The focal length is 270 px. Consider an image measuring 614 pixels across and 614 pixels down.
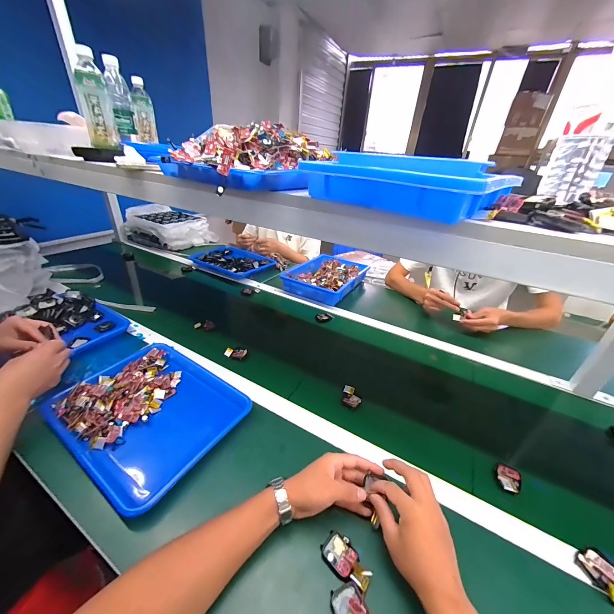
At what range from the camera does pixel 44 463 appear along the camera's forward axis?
1.697 feet

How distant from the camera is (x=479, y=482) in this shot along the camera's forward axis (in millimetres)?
456

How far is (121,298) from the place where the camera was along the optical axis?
138.8cm

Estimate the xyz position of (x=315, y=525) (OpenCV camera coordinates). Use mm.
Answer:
(13, 312, 383)

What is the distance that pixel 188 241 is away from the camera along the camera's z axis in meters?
1.287

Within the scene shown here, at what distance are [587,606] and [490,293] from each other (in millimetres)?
856

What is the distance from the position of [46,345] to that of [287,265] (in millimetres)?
838

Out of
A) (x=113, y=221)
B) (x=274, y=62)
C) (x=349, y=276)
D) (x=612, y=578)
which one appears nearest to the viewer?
(x=612, y=578)

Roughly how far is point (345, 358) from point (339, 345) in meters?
0.043

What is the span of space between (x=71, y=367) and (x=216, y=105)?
84.64 inches

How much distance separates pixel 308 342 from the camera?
81.7 centimetres

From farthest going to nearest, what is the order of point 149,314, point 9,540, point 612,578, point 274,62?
point 274,62 > point 149,314 > point 9,540 > point 612,578

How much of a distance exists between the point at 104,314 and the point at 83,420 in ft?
1.209

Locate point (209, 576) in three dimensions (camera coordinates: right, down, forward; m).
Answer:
(-0.112, 0.308, 0.307)

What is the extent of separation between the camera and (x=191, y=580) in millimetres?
297

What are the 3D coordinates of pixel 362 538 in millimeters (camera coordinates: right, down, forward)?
(78, 325, 377)

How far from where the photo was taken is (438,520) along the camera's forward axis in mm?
328

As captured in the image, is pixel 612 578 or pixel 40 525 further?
pixel 40 525

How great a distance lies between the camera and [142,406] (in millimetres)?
515

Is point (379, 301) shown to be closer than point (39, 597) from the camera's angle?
No

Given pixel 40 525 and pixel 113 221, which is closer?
pixel 40 525

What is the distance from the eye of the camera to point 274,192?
38.2 cm

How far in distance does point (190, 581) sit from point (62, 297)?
2.711 feet
